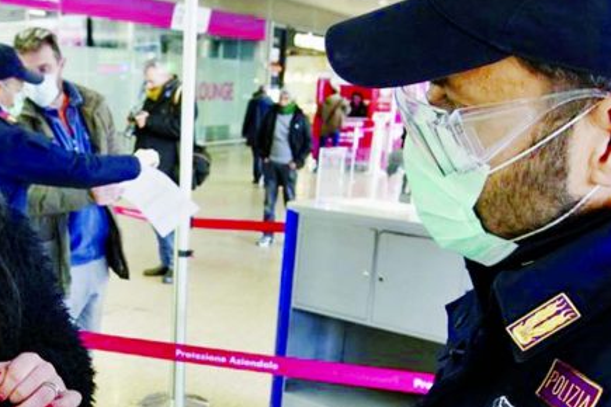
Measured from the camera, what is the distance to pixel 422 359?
3386 millimetres

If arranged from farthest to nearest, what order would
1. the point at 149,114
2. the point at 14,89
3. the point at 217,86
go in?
the point at 217,86, the point at 149,114, the point at 14,89

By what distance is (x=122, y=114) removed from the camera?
13.3m

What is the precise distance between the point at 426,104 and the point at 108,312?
419 centimetres

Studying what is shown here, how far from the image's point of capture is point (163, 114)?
588 cm

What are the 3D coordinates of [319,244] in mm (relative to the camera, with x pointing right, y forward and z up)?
(56, 3154, -187)

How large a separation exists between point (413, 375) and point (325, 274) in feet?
2.55

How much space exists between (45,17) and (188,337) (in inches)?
326

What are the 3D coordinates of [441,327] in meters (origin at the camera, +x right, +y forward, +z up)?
(0.55, 2.92, -0.51)

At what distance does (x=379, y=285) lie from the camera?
302 centimetres

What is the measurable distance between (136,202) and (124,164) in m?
0.18

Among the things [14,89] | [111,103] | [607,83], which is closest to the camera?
[607,83]

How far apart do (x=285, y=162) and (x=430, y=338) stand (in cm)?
516

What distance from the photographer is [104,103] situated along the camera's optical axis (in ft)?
11.5

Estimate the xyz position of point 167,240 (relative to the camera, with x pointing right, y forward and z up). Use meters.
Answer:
(-1.21, 6.10, -0.33)

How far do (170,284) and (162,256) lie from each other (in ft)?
1.29

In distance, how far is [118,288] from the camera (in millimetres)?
5369

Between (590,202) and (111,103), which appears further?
(111,103)

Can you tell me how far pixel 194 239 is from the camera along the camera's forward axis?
7552mm

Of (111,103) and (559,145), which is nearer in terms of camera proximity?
(559,145)

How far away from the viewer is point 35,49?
9.82 ft

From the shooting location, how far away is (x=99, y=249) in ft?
10.2
